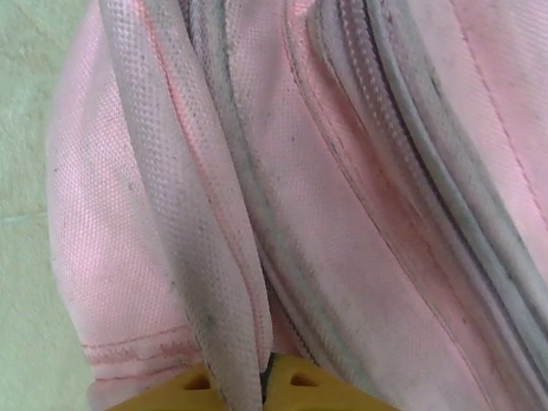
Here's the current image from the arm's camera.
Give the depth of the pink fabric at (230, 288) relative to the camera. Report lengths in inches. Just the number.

3.0

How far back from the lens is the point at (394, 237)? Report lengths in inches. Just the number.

5.4

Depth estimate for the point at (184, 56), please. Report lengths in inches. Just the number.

3.4

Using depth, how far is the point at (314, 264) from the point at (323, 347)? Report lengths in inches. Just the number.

0.8

